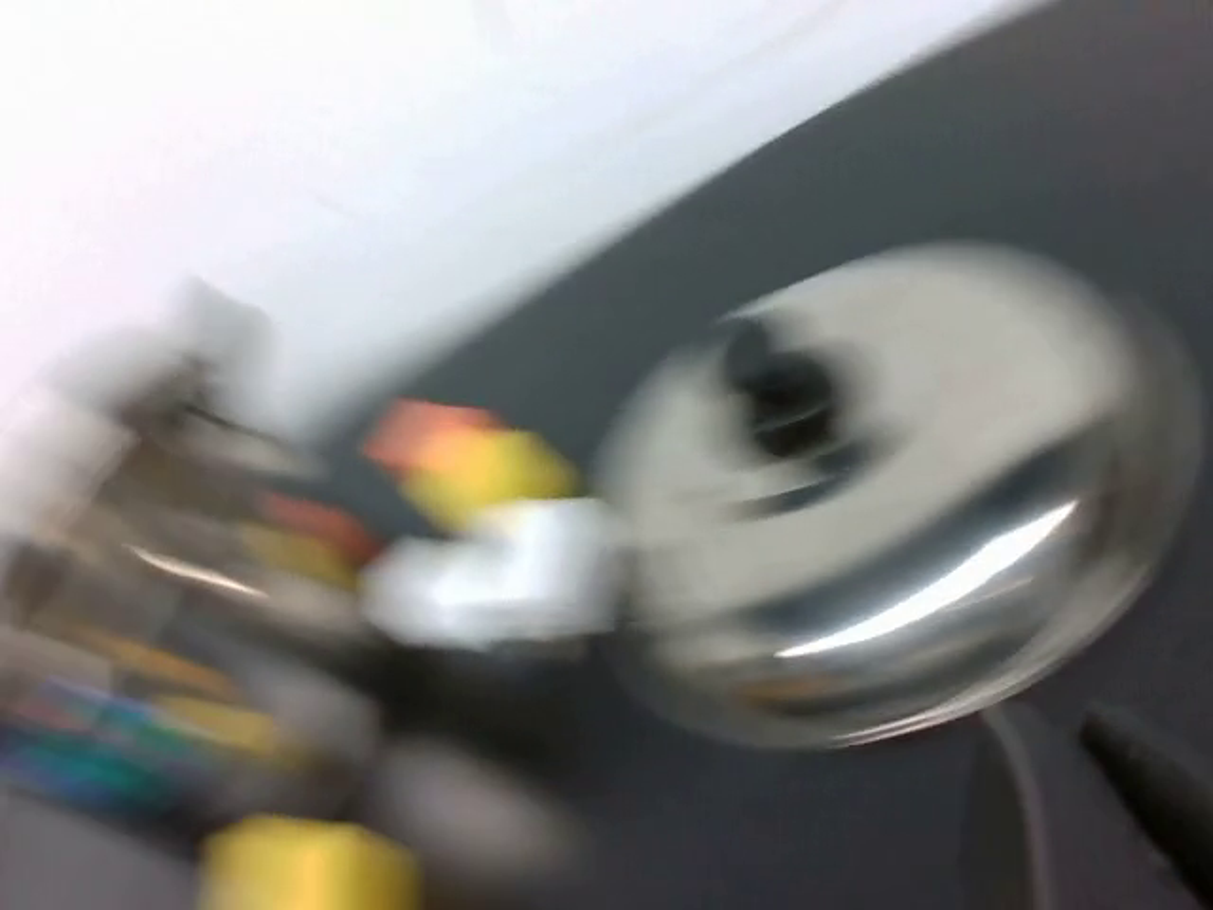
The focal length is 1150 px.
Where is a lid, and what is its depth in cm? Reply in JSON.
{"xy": [906, 478], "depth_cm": 37.9}
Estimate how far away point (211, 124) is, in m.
0.657
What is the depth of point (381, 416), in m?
0.685
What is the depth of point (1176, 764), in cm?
9.9
